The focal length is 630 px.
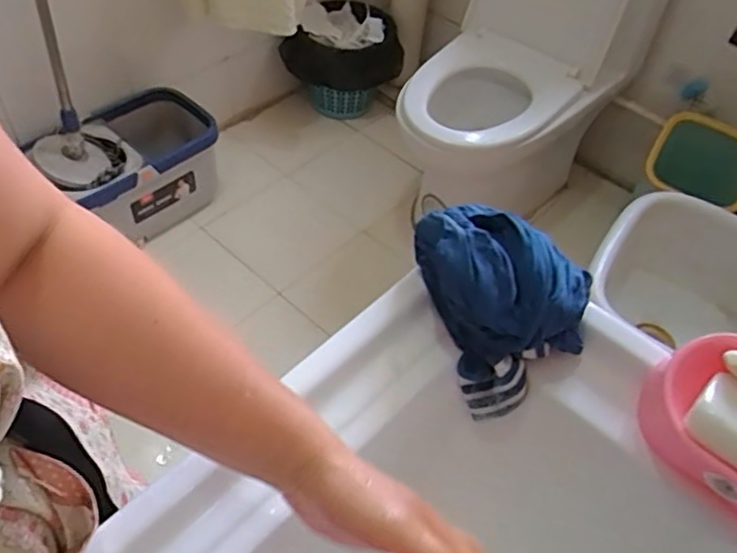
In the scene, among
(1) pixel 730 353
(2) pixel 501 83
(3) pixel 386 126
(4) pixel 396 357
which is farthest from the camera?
(3) pixel 386 126

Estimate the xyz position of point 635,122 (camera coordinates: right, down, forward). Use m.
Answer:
(0.737, -0.427, 1.751)

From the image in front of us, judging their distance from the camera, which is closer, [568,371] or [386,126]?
[568,371]

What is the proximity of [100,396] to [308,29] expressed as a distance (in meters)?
1.725

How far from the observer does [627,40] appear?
1.499 m

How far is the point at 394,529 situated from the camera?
1.070 ft

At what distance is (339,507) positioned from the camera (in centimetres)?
33.7

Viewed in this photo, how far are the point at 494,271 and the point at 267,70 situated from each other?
1619 millimetres

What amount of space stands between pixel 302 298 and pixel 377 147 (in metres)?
0.635

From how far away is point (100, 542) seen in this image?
413 millimetres

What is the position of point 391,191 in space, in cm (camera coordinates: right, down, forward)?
(6.9, -25.8, 193.1)

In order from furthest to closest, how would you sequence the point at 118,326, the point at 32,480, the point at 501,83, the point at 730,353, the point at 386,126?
the point at 386,126 → the point at 501,83 → the point at 730,353 → the point at 32,480 → the point at 118,326

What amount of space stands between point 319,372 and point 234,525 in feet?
0.427

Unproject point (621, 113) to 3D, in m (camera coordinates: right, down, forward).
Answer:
(0.706, -0.454, 1.768)

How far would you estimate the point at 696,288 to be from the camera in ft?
4.370

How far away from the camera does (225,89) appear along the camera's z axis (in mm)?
1981

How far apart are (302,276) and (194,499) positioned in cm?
121.6

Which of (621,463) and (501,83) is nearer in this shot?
(621,463)

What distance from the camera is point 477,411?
559 mm

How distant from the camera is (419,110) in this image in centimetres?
140.0

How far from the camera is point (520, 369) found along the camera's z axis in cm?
53.3

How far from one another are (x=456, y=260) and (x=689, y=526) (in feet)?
0.883
